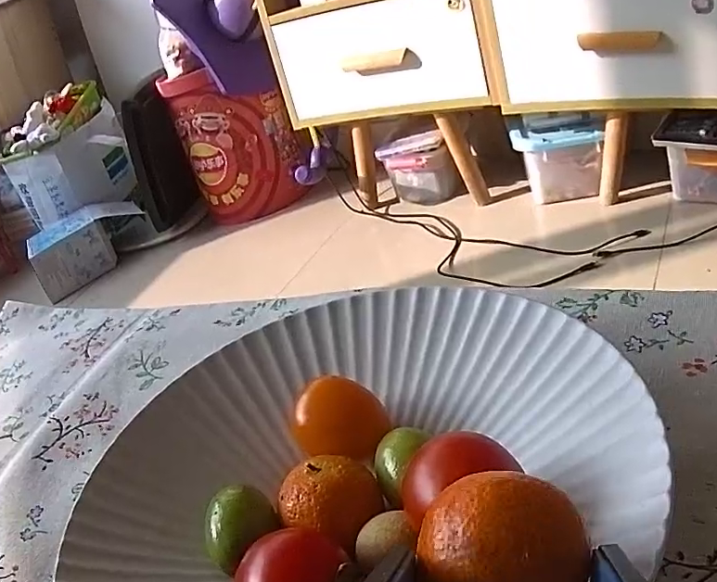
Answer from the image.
> How far does the camera sit from the large mandarin at pixel column 504, row 551 in m? Return JSON.
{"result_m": 0.119}
> Work out how far the spot at column 75, row 266 is from the camera's viewpoint. Use m. Return JSON.
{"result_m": 1.449}
> Which has the larger distance to the camera, the spot at column 507, row 474 or the spot at column 220, row 512? Return JSON.
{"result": "spot at column 220, row 512"}
> Can you measure the spot at column 6, row 569 to the large mandarin at pixel column 504, row 551 in m? Return JSON.
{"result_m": 0.258}
> Camera-to-spot at column 609, row 461 range in m? Return JSON.
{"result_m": 0.186}
